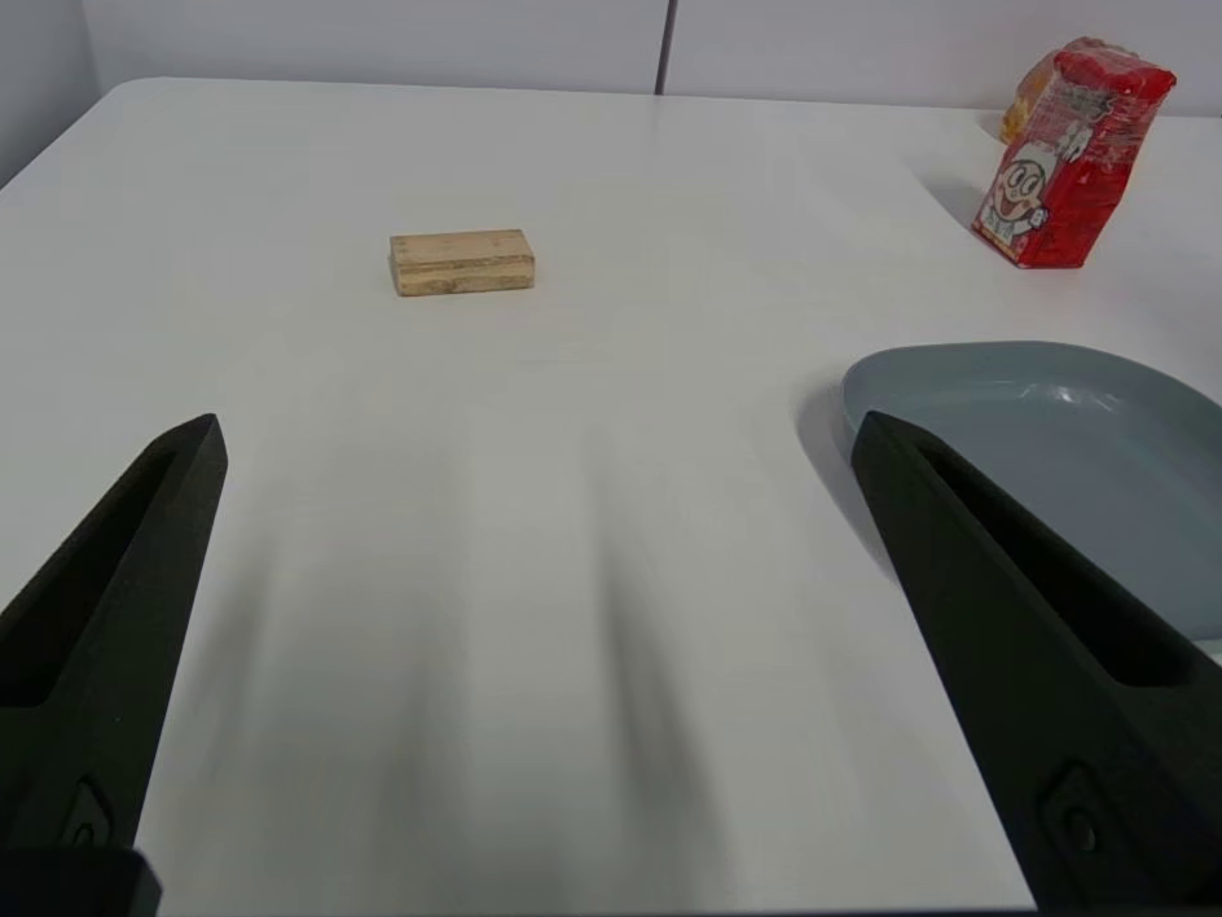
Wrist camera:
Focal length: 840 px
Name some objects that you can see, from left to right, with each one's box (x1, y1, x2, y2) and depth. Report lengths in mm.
wooden block: [390, 229, 535, 297]; 363 mm
red snack bag: [972, 47, 1175, 268]; 383 mm

